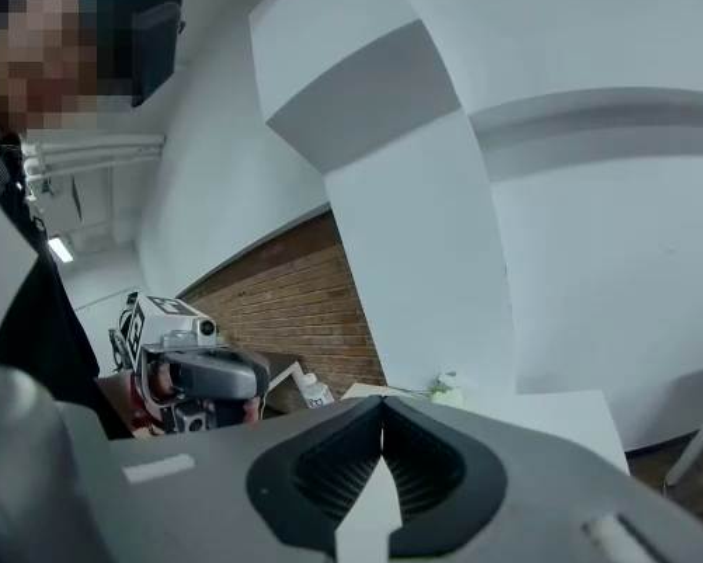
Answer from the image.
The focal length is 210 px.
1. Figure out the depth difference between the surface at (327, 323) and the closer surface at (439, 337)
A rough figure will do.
33 cm
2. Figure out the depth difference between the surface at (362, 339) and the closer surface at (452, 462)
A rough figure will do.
62 cm
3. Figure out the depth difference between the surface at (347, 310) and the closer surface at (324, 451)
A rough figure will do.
59 cm
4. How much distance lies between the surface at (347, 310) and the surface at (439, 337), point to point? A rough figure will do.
32 cm
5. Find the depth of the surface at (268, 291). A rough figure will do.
82 cm
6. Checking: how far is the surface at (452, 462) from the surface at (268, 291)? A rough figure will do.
85 cm
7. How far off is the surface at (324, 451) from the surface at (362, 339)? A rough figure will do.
62 cm
